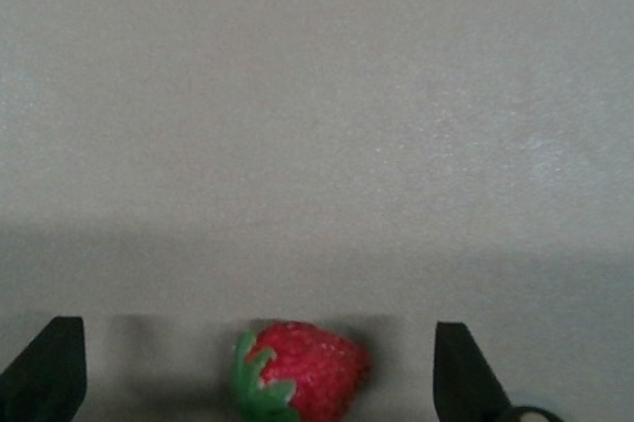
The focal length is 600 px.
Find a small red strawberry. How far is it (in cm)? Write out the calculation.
Pixel: (298, 373)
Edges: (235, 354), (346, 410)
Apparent span = √((346 − 235)² + (410 − 354)²) = 124 px
Physical span ≈ 3.2 cm
Distance = focal length × physical span ÷ apparent span = 600 × 3.2 ÷ 124 = 15.5 cm
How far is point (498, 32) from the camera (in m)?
0.181
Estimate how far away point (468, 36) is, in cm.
18.0
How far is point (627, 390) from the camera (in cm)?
17.2
